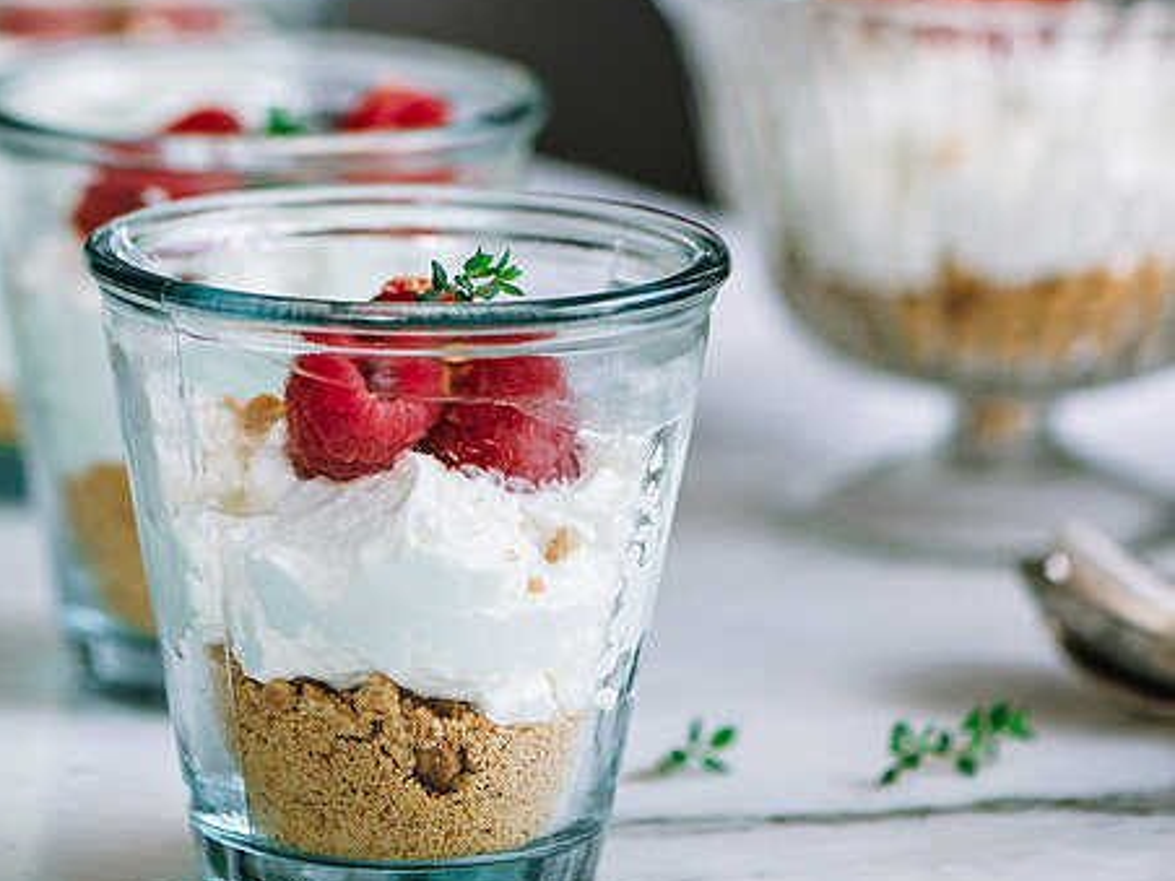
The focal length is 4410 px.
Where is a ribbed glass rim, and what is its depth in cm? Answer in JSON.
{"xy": [414, 209], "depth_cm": 60.9}
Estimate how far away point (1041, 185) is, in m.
0.722
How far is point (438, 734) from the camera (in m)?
0.551
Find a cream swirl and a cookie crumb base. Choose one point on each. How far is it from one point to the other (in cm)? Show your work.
Cream swirl: at (422, 570), depth ~ 54.6 cm
Cookie crumb base: at (388, 770), depth ~ 55.1 cm
Offset in the image plane ~ 2.6 cm
Depth offset = 55.1 - 54.6 = 0.5 cm
Distance = sqrt(offset in the image plane**2 + depth offset**2) = sqrt(2.6**2 + 0.5**2) = 2.6 cm
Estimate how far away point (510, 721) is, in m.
0.552
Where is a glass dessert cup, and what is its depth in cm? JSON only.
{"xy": [404, 531], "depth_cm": 54.6}
